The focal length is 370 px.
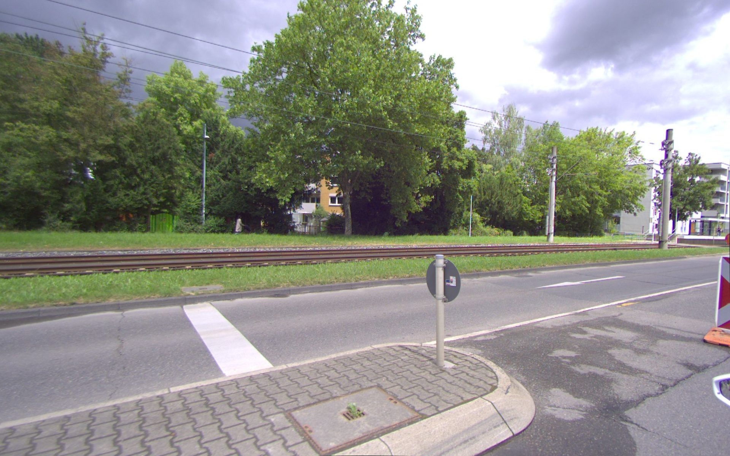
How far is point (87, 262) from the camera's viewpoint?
11020 mm

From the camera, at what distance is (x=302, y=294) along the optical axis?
7.63 meters

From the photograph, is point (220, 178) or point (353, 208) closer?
point (220, 178)

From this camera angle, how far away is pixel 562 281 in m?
10.1

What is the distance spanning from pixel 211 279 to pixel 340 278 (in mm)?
2819

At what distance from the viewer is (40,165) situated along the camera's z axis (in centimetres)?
2392

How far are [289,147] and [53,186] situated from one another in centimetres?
1859

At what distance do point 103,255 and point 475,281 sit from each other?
44.5 feet

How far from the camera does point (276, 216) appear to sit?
104 feet

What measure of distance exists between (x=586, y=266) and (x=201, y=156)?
89.7ft

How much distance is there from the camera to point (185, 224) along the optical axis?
27.6 meters

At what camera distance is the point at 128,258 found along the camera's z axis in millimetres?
12908

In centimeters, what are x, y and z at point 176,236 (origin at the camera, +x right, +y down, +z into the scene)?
(-945, 28, 1844)

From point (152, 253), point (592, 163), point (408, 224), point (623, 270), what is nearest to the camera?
point (623, 270)

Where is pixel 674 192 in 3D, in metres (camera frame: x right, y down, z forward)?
(48.97, -5.94, 59.72)

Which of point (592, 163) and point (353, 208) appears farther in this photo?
point (592, 163)

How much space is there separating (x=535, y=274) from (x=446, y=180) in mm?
24793

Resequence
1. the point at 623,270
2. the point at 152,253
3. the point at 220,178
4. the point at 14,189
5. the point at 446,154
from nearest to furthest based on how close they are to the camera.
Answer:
the point at 623,270 → the point at 152,253 → the point at 14,189 → the point at 220,178 → the point at 446,154

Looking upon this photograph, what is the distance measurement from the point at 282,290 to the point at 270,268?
2.02m

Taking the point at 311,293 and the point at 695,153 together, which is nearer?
the point at 311,293

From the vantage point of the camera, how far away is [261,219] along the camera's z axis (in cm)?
3467

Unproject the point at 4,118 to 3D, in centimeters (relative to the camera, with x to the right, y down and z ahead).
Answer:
(-2341, -694, 2410)

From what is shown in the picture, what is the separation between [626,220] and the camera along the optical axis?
75.8 meters
